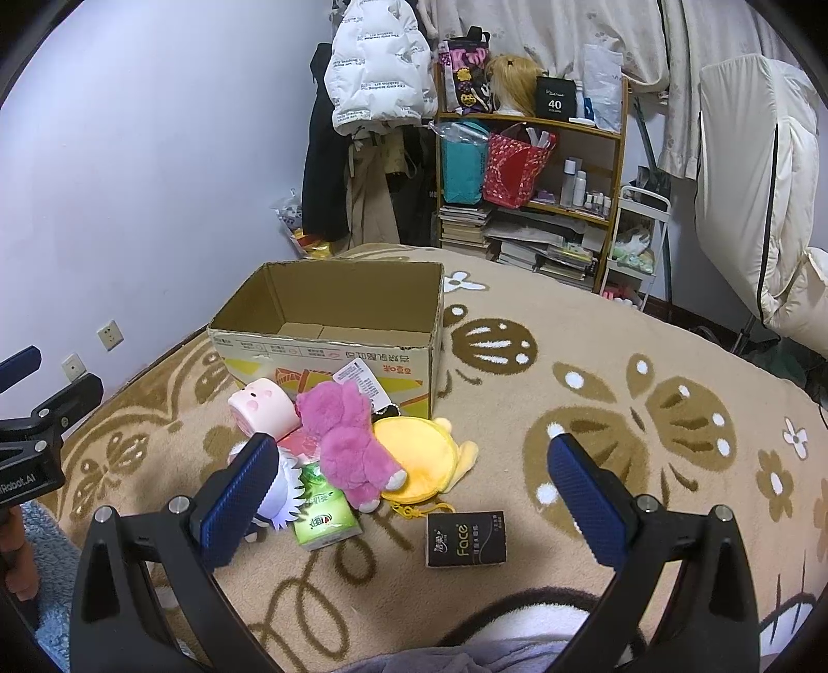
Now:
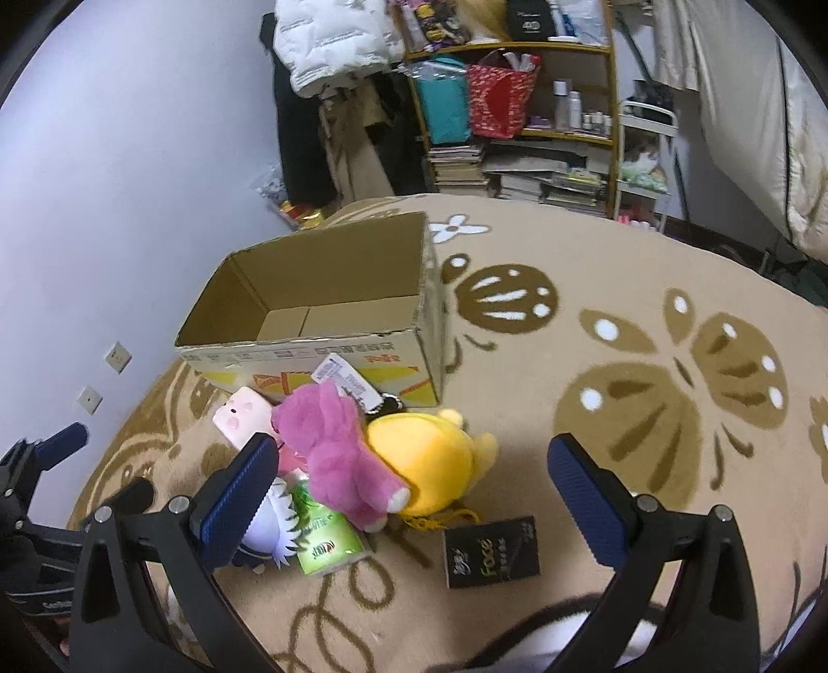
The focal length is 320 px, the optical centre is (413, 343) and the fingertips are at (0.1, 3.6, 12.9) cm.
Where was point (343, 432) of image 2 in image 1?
[360, 420]
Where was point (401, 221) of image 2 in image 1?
[424, 267]
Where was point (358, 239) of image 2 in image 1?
[386, 275]
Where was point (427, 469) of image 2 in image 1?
[420, 463]
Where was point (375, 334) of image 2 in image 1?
[398, 347]
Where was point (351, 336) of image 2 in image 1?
[378, 345]
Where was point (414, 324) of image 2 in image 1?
[429, 344]
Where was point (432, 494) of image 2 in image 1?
[421, 485]
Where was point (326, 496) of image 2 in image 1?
[336, 471]
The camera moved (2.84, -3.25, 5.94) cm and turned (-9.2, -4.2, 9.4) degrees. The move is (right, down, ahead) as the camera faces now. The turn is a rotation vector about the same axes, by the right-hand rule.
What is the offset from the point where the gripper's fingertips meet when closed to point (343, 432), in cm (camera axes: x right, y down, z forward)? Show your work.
Same point in image 1: (360, 420)
Lens distortion: small
With the camera's turn undone = (360, 420) rotated by (9.2, 4.2, -9.4) degrees = (394, 372)
Parallax in y = 372 - 432 = -60 px
Pixels from centre = 372 - 343 = 29 px
Depth = (focal length * move down - pixels from centre * move ahead) / parallax = (320 * (-3.25) - 29 * 5.94) / (-60) = (-1040 - 172.26) / (-60) = -1212.26 / (-60) = 20.2 cm
Right of the camera ≈ -4.6 cm
Down from the camera ≈ 5.9 cm
Offset = (right, down, depth) - fingertips = (-4.6, 5.9, 20.2) - (0.1, 3.6, 12.9) = (-4.7, 2.3, 7.3) cm
If I closed now, would that point be between the fingertips? no
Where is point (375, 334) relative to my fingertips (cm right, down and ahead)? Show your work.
Same point in image 1: (398, 347)
Lens distortion: small
With the camera's turn undone = (398, 347) rotated by (9.2, 4.2, -9.4) degrees = (418, 296)
Parallax in x = 418 - 375 = 43 px
Pixels from centre = 418 - 413 = 5 px
Depth = (focal length * move right - pixels from centre * move ahead) / parallax = (320 * 2.84 - 5 * 5.94) / 43 = (908.8 - 29.7) / 43 = 879.1 / 43 = 20.4 cm
Right of the camera = (x - centre x) * depth / focal length = (375 - 413) * 20.4 / 320 = -2.4 cm
Down from the camera = (y - centre y) * depth / focal length = (334 - 343) * 20.4 / 320 = -0.6 cm
Offset = (right, down, depth) - fingertips = (-2.4, -0.6, 20.4) - (0.1, 3.6, 12.9) = (-2.5, -4.2, 7.5) cm
If I closed now, would that point be between the fingertips? no
